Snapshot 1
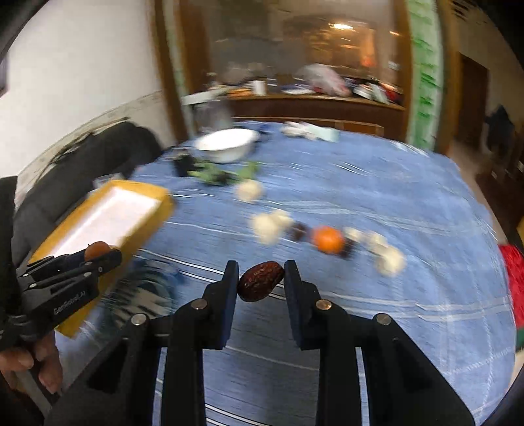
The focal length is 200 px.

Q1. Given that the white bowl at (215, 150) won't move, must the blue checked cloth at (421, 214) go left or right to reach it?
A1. left

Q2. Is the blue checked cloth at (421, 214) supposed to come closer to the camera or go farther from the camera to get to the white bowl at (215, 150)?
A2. farther

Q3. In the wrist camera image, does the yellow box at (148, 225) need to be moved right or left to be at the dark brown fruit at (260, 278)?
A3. right

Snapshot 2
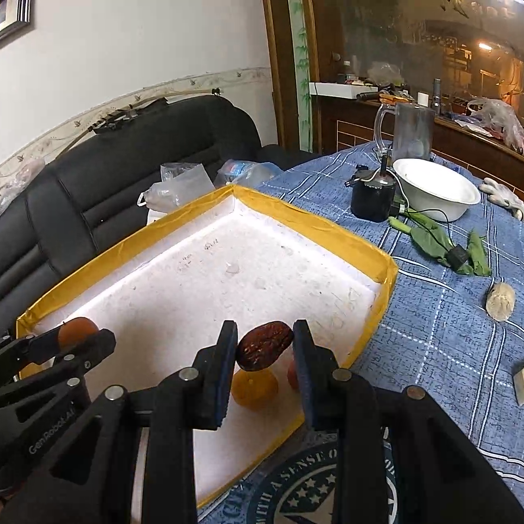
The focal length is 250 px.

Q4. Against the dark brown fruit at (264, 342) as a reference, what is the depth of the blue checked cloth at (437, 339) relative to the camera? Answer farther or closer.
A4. farther

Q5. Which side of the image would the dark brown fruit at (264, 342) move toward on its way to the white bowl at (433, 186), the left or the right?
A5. right

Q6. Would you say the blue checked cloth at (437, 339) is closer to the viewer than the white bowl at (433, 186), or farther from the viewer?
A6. closer

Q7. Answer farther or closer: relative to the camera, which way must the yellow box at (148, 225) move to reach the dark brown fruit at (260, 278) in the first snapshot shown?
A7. closer

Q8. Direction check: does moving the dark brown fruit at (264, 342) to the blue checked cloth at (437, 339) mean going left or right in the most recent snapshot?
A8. right

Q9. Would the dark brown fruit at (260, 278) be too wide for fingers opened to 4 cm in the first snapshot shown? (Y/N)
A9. N

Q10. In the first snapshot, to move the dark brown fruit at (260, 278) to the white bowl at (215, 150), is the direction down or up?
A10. up

